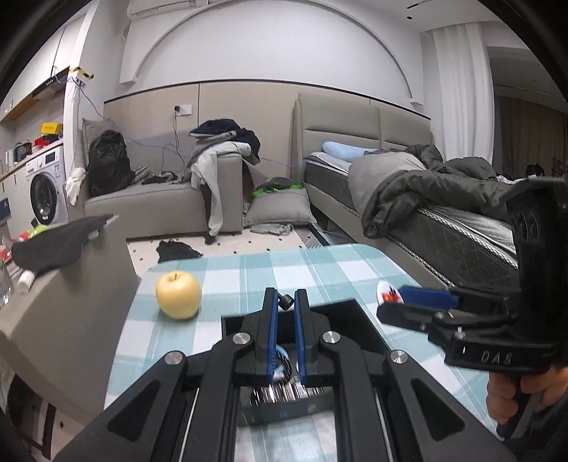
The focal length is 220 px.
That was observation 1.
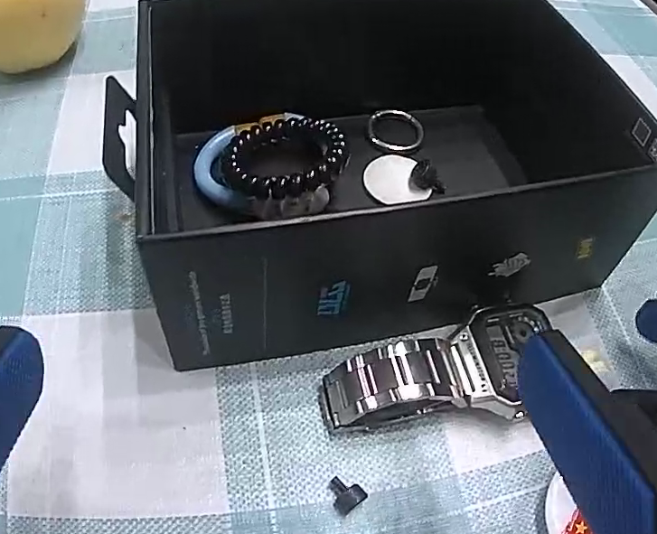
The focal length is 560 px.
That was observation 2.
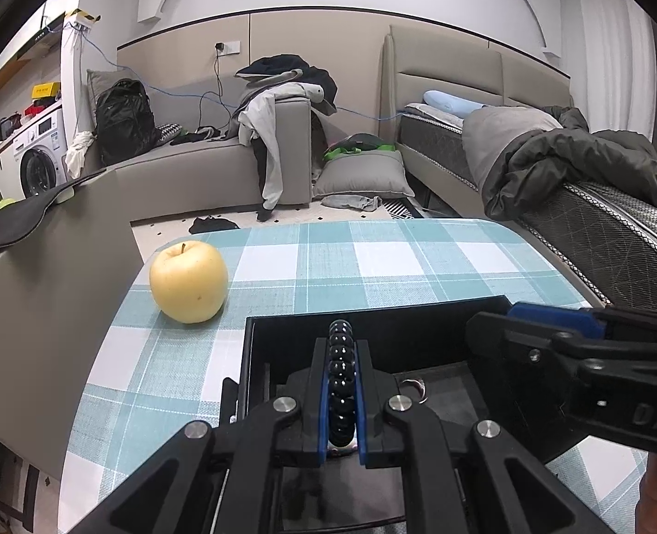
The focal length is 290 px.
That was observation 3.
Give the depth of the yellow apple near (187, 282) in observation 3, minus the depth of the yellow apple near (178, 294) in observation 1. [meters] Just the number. -0.07
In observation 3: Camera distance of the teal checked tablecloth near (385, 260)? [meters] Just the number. 0.33
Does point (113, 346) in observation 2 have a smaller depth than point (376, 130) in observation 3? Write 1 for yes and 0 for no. 1
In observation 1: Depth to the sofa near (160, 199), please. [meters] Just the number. 1.14
